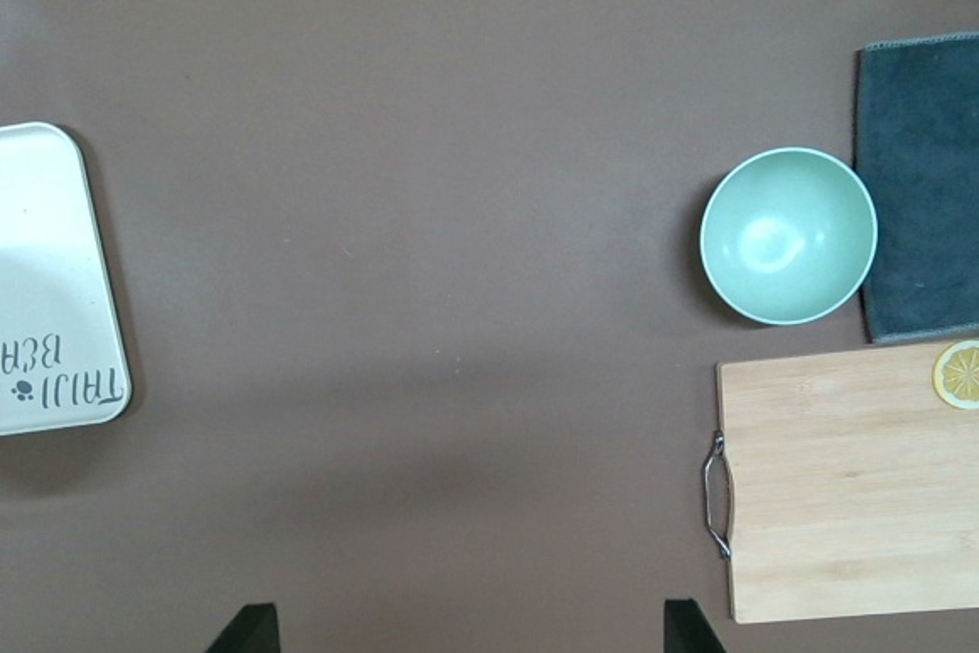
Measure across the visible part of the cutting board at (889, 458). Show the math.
Physical size ≈ 23.7 cm
Edges: (882, 347), (899, 612)
Size in the image = √((899 - 882)² + (612 - 347)²) = 266 px
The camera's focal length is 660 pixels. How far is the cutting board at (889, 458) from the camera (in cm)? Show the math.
Depth = focal length × physical size / size in the image = 660 × 23.7 / 266 = 58.8 cm
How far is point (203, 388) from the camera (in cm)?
59.1
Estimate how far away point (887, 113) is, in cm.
52.5
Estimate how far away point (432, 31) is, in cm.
54.0
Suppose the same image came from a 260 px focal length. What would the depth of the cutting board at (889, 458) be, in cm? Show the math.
Depth = focal length × physical size / size in the image = 260 × 23.7 / 266 = 23.2 cm
